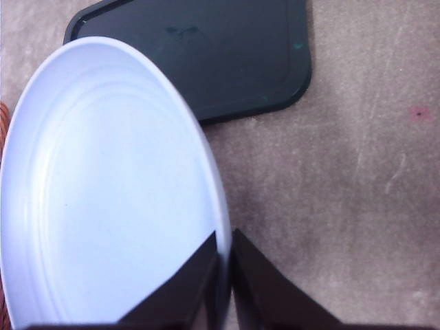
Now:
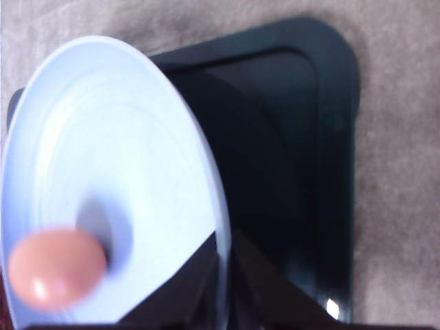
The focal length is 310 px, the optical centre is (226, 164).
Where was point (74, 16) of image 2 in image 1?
out of view
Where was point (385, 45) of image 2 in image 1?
out of view
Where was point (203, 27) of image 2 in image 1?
out of view
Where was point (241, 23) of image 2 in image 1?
out of view
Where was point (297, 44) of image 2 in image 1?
out of view
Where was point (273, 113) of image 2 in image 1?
out of view
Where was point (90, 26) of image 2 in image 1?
out of view
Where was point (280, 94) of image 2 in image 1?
out of view
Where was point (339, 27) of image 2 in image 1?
out of view
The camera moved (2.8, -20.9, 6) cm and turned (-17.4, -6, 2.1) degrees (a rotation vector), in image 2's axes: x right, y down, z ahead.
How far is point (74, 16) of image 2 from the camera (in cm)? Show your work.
Same point in image 1: out of view, so can't triangulate
Depth by eye ≈ 20.0 cm
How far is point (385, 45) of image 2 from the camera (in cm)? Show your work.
Same point in image 1: out of view, so can't triangulate
Depth by eye ≈ 10.3 cm
